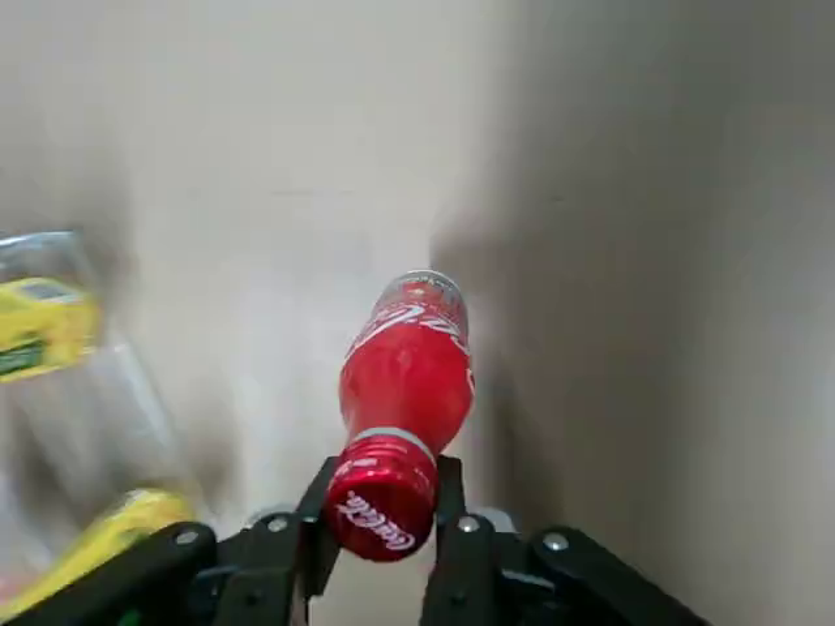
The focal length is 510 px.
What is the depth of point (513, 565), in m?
0.102
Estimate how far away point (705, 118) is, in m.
0.316
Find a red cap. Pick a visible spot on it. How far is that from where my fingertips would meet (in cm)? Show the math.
Where the fingertips would meet: pixel (393, 484), depth ≈ 15.6 cm
Red cap: pixel (381, 489), depth ≈ 12.2 cm
Forward = object depth − fingertip depth = 12.2 − 15.6 = -3.4 cm
Right of the fingertips ≈ -0.1 cm
Down from the fingertips ≈ -1.0 cm
Straight-line distance = √(forward² + right² + down²) = √((-3.4)² + (-0.1)² + (-1.0)²) = 3.5 cm
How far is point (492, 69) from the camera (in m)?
0.327
